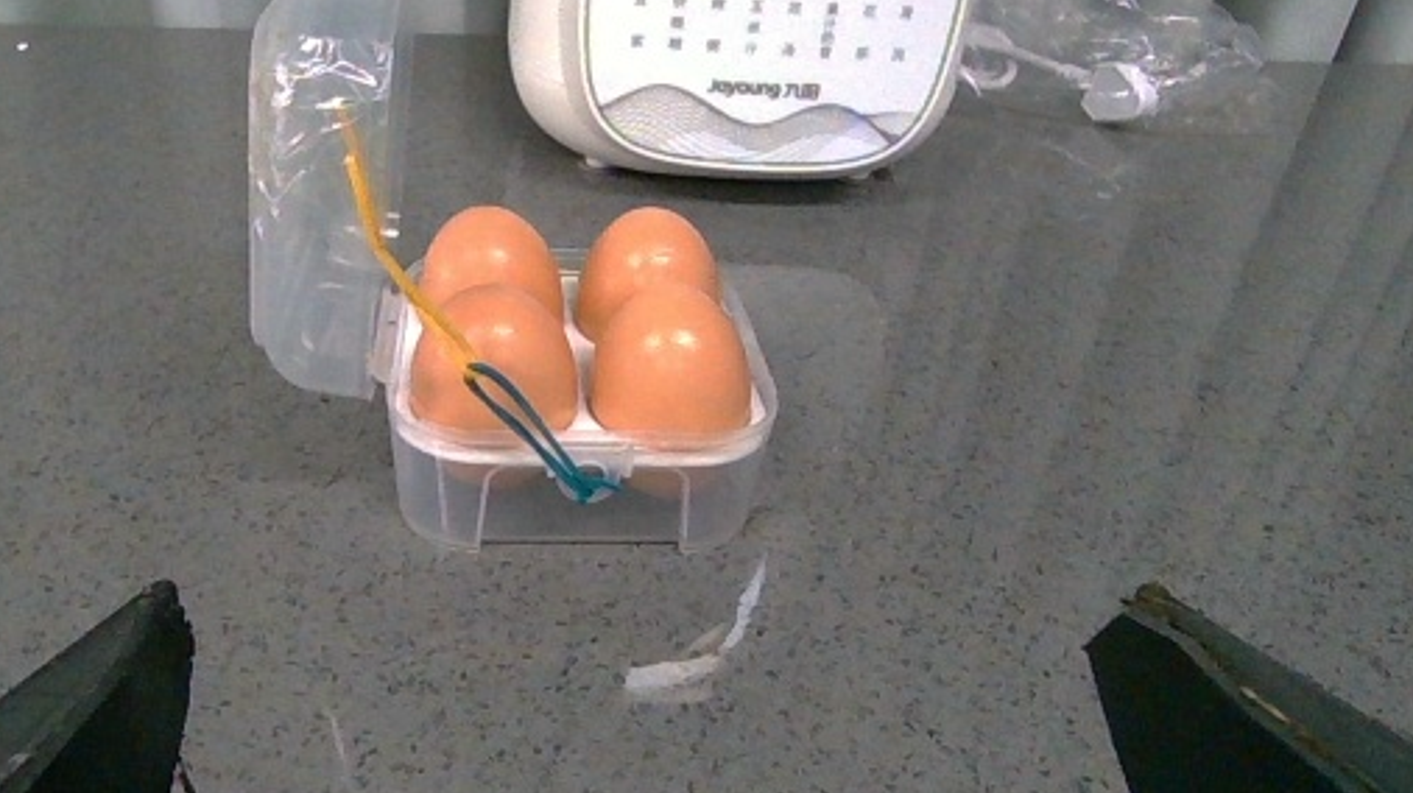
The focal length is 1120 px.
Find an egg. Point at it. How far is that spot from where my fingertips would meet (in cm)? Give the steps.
Where the fingertips would meet: at (640, 626), depth ~ 10.2 cm
Egg: at (652, 247), depth ~ 31.6 cm
Ahead = object depth - fingertip depth = 31.6 - 10.2 = 21.4 cm
Right of the fingertips ~ 2.2 cm
Down from the fingertips ~ -6.2 cm
Distance = sqrt(ahead**2 + right**2 + down**2) = sqrt(21.4**2 + 2.2**2 + (-6.2)**2) = 22.4 cm
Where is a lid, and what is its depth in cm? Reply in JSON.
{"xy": [330, 54], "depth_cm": 22.5}
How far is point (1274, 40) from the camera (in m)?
0.75
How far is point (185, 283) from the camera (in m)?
0.41
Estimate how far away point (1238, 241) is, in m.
0.49
